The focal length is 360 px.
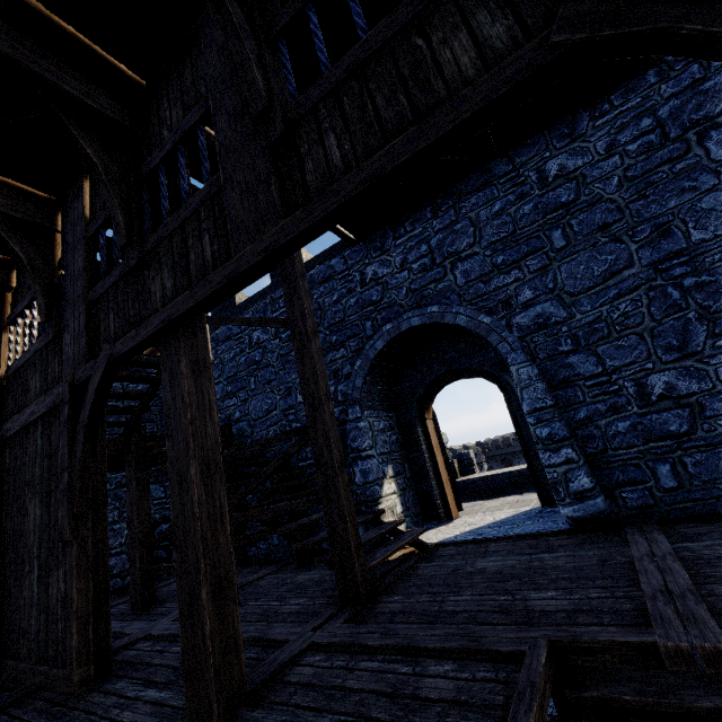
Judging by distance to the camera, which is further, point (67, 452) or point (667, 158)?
point (667, 158)

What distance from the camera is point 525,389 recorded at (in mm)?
5293

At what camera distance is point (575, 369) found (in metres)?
5.19

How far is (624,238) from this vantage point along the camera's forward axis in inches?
199

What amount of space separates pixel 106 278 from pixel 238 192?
2.22m

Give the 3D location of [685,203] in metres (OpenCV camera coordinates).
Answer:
(4.26, -2.07, 4.74)

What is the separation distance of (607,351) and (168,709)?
6127mm

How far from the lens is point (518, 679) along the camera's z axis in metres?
2.26

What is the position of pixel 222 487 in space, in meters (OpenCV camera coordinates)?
(-1.18, 1.08, 3.08)

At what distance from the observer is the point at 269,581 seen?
618cm

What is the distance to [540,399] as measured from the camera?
5164 millimetres

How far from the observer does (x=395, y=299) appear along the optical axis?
22.8 ft

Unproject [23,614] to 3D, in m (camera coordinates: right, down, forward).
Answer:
(-3.85, 2.88, 4.11)

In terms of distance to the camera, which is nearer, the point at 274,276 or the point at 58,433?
the point at 58,433

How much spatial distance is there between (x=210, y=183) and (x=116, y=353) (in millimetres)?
1902

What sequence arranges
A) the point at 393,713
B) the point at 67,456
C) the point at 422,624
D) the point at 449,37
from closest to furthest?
1. the point at 449,37
2. the point at 393,713
3. the point at 422,624
4. the point at 67,456

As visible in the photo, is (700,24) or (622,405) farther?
(622,405)

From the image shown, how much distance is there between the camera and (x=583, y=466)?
4.84 meters

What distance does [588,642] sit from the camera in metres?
2.44

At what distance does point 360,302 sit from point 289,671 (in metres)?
5.82

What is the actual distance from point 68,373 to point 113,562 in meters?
6.57

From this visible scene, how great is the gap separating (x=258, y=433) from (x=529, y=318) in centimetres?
629

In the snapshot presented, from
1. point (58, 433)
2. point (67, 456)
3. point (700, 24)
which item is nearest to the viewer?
point (700, 24)
